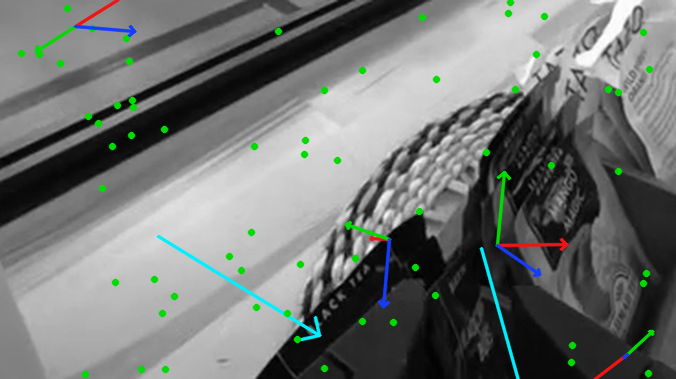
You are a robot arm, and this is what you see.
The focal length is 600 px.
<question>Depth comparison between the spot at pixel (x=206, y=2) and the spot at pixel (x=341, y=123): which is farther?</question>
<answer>spot at pixel (x=206, y=2)</answer>
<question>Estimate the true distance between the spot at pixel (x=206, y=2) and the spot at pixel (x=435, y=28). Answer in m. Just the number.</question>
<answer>1.979</answer>
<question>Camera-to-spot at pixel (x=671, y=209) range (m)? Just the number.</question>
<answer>0.176</answer>
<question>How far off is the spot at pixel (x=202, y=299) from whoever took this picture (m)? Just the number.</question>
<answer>0.222</answer>
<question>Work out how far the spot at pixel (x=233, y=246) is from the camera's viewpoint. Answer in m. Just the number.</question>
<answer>0.239</answer>
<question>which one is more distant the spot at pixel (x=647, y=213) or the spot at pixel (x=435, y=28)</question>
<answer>spot at pixel (x=435, y=28)</answer>
